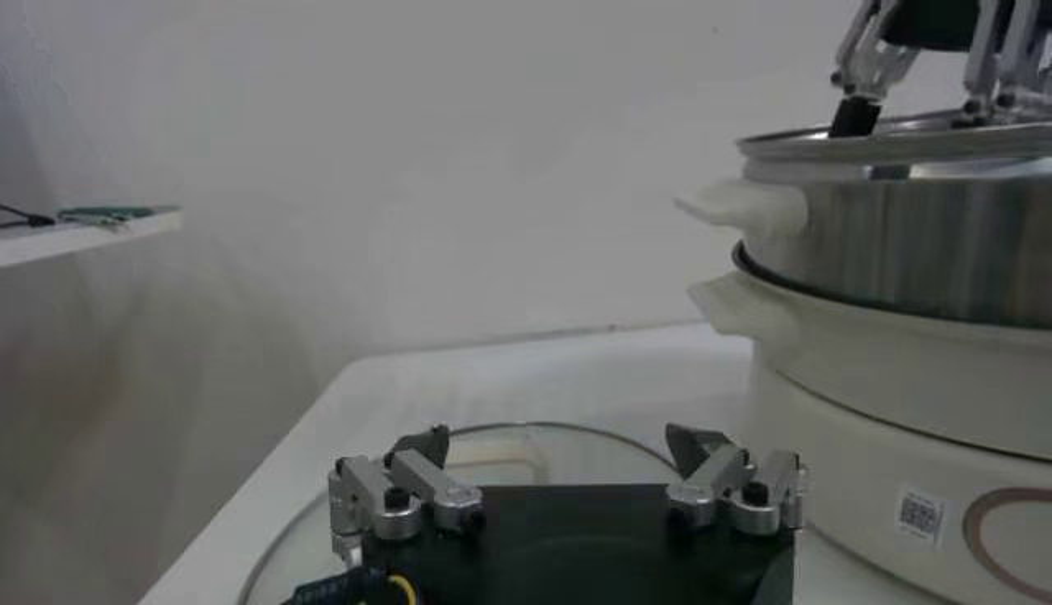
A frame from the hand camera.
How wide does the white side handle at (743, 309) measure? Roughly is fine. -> 3 cm
